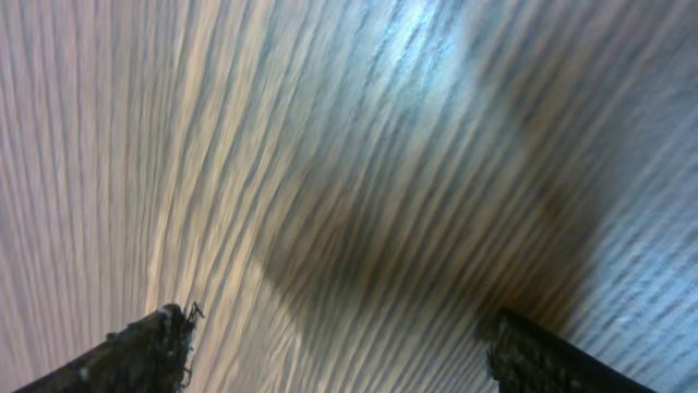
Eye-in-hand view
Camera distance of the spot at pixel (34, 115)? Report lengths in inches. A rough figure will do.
6 inches

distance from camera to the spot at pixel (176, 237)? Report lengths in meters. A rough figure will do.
0.14 meters

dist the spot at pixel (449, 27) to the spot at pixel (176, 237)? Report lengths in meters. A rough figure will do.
0.12 meters

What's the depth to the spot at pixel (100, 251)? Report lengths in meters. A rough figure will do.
0.17 meters

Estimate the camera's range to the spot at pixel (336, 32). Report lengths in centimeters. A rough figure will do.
9 centimeters

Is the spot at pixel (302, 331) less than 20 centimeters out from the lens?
Yes

